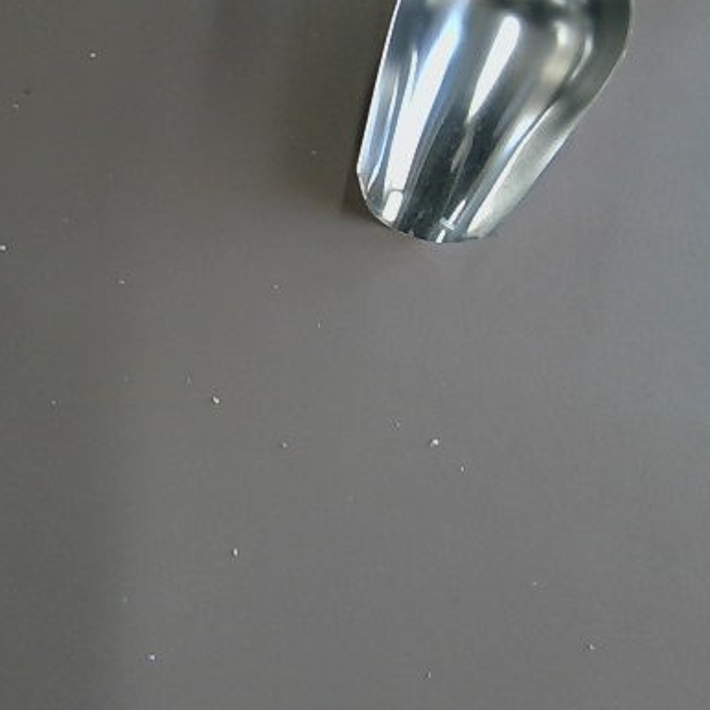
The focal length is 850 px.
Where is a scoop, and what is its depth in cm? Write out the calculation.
Pixel: (508, 30)
Edges: (396, 9), (615, 66)
Apparent span = sqrt((615 - 396)**2 + (66 - 9)**2) = 226 px
True span ~ 9.5 cm
Distance from the camera = focal length * true span / apparent span = 850 * 9.5 / 226 = 35.7 cm
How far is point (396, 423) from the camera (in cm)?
39.0
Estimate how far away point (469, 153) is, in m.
0.371
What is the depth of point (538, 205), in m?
0.395
